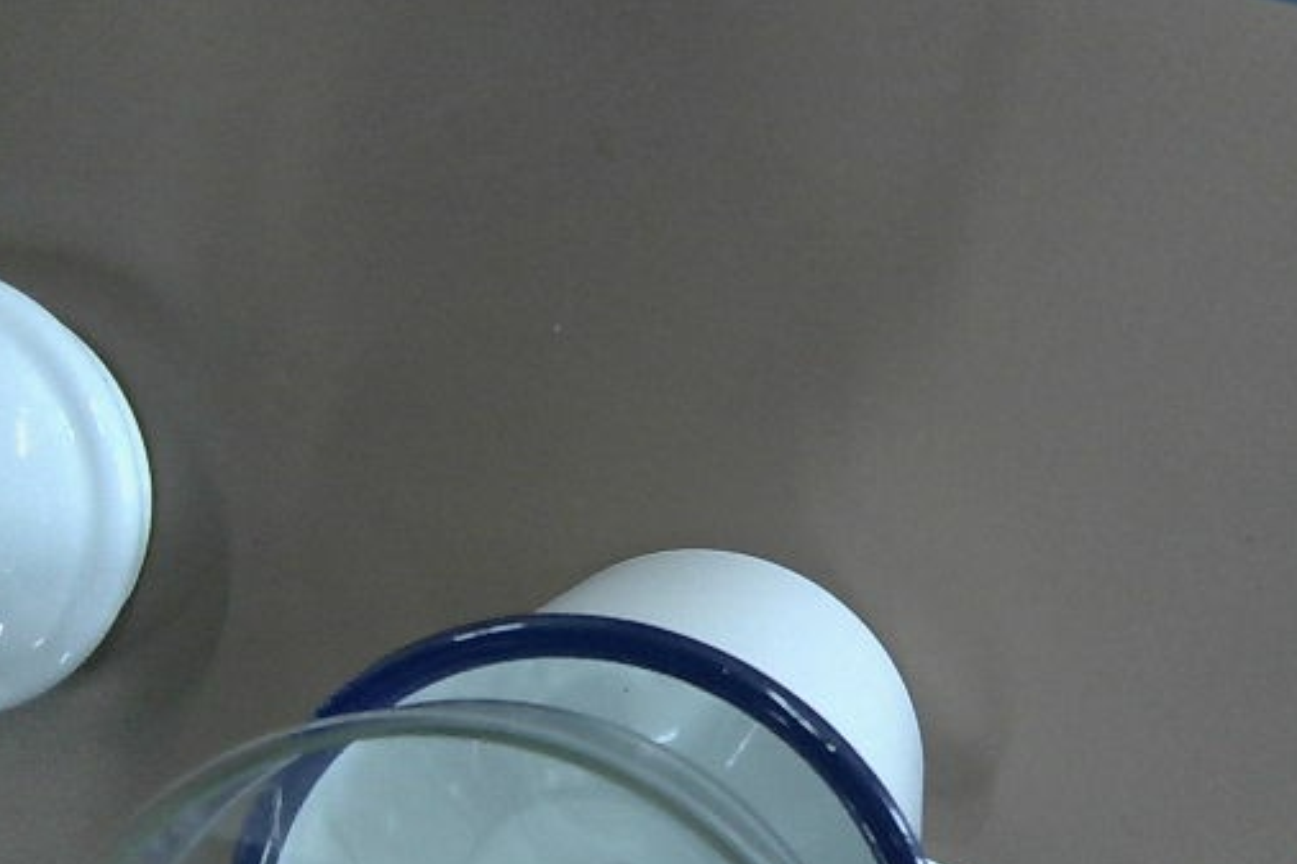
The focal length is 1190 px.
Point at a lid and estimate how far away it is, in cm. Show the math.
Pixel: (62, 475)
Opposite edges: (62, 326), (62, 678)
Size in the image = 678 - 326 = 352 px
Actual size ≈ 8.1 cm
Distance from the camera = focal length · actual size / size in the image = 1190 · 8.1 / 352 = 27.4 cm
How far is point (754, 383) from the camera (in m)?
0.26
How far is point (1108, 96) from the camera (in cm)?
24.4
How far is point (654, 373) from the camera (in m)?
0.26
